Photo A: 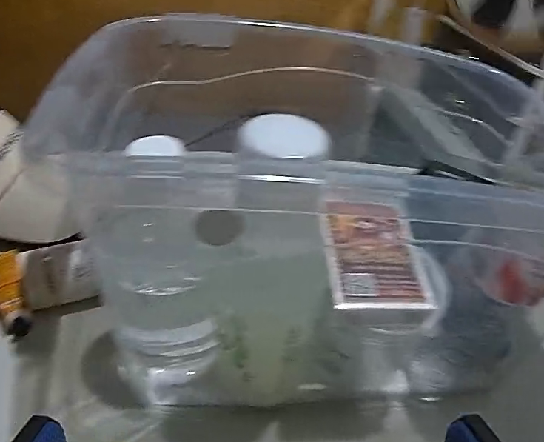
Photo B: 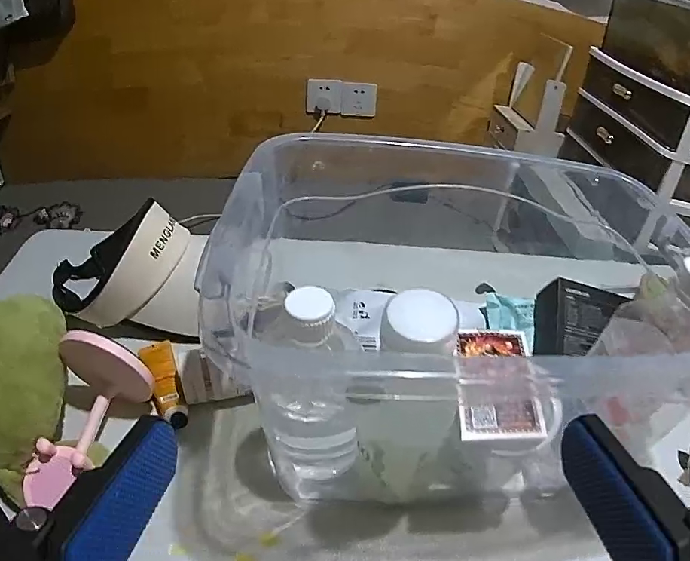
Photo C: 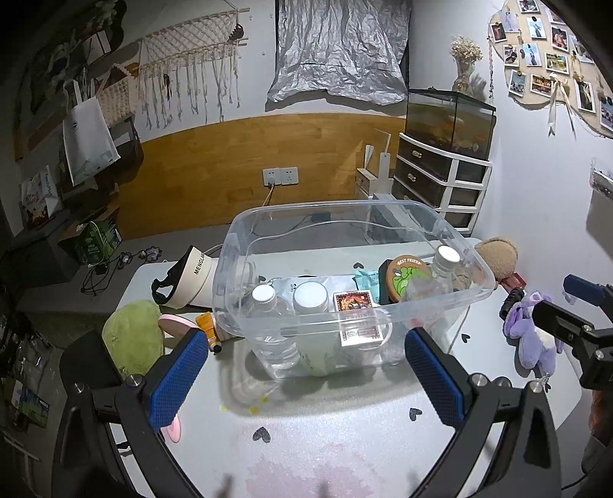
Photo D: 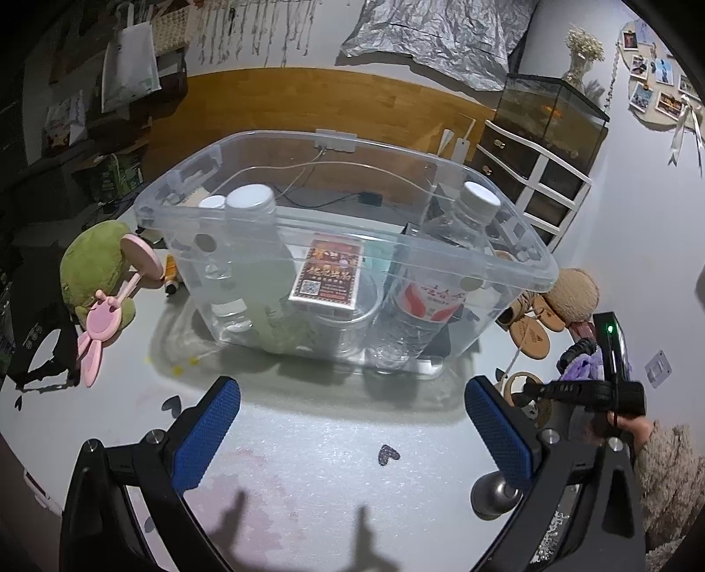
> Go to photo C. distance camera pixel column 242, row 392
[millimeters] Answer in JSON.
{"estimate_mm": 355}
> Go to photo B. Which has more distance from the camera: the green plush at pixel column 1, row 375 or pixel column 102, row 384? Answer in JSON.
{"estimate": "pixel column 102, row 384"}
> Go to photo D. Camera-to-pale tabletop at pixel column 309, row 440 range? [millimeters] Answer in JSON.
{"estimate_mm": 263}
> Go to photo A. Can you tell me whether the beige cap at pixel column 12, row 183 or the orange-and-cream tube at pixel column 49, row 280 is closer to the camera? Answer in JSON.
{"estimate": "orange-and-cream tube"}
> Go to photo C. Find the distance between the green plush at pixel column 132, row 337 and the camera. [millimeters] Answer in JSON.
{"estimate_mm": 323}
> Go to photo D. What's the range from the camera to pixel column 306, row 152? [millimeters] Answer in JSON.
{"estimate_mm": 351}
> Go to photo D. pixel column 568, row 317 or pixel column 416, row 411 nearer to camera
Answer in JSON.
{"estimate": "pixel column 416, row 411"}
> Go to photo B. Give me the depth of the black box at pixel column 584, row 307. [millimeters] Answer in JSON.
{"estimate_mm": 372}
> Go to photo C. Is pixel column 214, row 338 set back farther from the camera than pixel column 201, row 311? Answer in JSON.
{"estimate": false}
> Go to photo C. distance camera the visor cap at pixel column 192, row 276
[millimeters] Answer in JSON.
{"estimate_mm": 468}
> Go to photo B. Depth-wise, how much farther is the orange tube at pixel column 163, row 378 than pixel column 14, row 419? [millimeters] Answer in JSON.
{"estimate_mm": 122}
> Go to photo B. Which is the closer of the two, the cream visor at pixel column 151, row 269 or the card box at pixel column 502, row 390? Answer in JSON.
{"estimate": "card box"}
